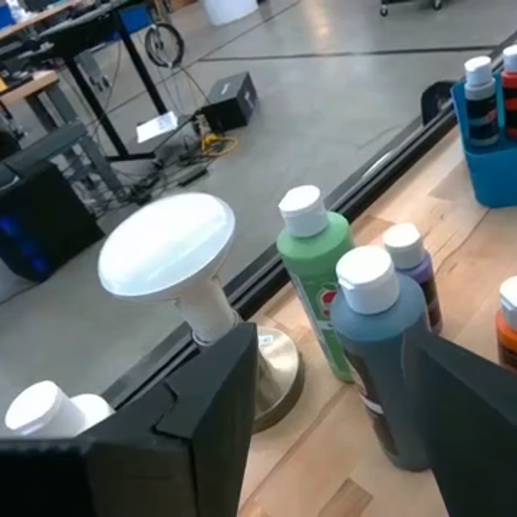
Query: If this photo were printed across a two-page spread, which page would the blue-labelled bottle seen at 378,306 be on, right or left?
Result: Right
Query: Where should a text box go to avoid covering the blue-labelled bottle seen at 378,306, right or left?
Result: Left
